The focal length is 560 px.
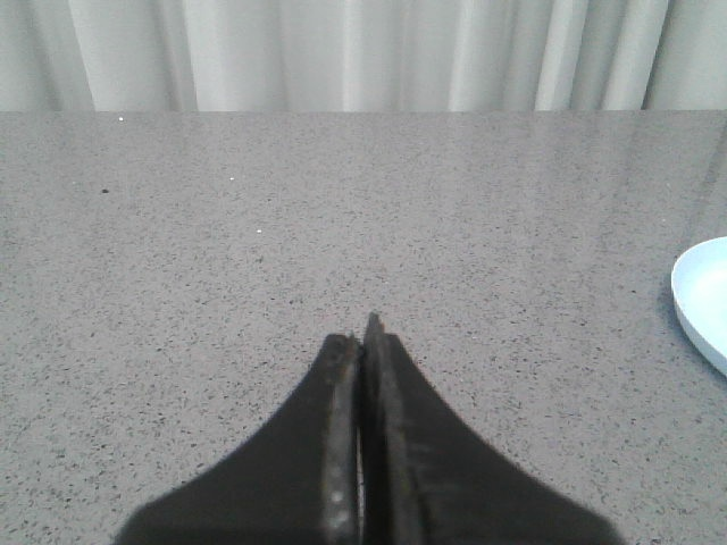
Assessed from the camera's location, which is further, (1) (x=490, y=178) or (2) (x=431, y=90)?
(2) (x=431, y=90)

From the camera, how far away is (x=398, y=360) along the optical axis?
0.348 ft

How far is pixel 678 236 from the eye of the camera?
0.452 meters

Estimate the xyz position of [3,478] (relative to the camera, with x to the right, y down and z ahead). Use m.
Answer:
(-0.174, 0.111, 0.270)

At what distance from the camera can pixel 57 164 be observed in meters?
0.558

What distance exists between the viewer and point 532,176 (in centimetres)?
53.9

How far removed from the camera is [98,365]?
33.2cm

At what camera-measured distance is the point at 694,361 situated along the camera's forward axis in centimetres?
33.6

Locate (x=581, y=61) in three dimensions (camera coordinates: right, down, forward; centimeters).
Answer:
(26.1, -22.4, 67.8)

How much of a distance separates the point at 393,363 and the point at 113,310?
1.050 ft

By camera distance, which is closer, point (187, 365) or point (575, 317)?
point (187, 365)

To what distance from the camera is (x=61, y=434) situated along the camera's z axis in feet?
0.956

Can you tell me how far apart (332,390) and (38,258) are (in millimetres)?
407

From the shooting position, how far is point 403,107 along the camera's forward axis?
70.7cm

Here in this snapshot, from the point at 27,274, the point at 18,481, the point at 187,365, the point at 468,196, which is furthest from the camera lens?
the point at 468,196

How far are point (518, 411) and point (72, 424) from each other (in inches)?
9.37

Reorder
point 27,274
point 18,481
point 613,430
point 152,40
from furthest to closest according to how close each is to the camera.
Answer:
point 152,40
point 27,274
point 613,430
point 18,481

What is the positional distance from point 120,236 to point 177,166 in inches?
5.08

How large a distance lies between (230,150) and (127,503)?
0.397 metres

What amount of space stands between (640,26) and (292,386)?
595 millimetres

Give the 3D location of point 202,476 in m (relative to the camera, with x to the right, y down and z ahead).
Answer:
(-0.019, 0.027, 0.067)

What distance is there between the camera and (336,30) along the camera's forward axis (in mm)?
642

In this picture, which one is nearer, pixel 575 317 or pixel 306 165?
pixel 575 317
